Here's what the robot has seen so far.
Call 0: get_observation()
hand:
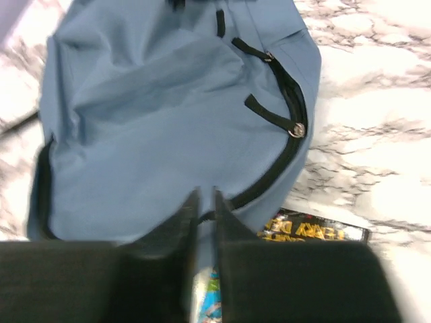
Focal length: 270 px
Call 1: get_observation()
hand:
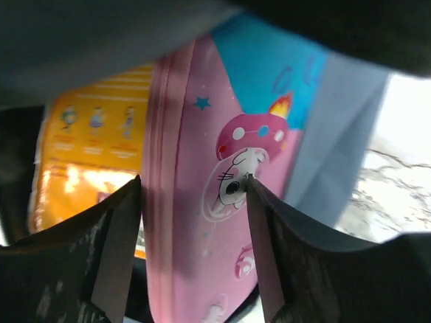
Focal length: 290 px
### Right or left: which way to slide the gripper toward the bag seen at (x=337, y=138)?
Relative to the gripper, the bag seen at (x=337, y=138) is on the right.

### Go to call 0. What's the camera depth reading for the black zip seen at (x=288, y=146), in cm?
From the lens, the black zip seen at (x=288, y=146) is about 23.9 cm away.

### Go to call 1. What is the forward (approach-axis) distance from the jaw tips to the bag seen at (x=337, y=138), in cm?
Looking down the gripper's axis, the fingertips are behind the bag seen at (x=337, y=138) by 6.8 cm.

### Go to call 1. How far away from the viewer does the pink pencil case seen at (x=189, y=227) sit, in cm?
The z-distance from the camera to the pink pencil case seen at (x=189, y=227) is 13.0 cm.

